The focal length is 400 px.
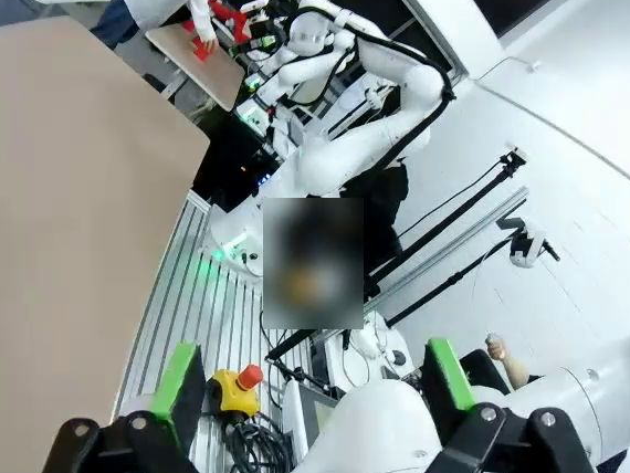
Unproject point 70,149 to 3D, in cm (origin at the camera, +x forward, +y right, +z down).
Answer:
(58.4, -41.5, -14.8)

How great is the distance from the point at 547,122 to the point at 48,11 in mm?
3009

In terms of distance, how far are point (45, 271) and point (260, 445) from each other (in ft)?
1.647

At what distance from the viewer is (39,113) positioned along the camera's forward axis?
56.2cm

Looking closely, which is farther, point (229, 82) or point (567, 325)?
point (229, 82)

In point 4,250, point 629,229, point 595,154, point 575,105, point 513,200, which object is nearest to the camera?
point 4,250

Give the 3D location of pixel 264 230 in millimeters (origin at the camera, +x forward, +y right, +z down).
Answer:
(1018, -128, -16)

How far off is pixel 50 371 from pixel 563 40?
385.0cm

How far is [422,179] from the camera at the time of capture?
318.8cm

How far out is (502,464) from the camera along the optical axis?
0.089 metres

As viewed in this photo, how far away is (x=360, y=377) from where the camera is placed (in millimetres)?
1067

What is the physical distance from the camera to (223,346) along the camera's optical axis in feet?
2.687

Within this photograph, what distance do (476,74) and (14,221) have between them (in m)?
3.994

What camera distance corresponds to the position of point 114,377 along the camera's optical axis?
409mm

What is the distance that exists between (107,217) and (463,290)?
2.092 meters

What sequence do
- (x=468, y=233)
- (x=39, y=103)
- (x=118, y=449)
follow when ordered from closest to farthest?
(x=118, y=449), (x=39, y=103), (x=468, y=233)

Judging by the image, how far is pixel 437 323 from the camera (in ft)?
7.375

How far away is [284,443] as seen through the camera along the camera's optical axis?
729 millimetres

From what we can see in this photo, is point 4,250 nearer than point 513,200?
Yes

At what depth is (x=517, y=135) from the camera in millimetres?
2599

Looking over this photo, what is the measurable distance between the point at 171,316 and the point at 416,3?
142.59 inches

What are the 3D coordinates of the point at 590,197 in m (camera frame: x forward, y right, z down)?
(1.870, 1.539, -0.223)

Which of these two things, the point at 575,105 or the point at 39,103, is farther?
the point at 575,105
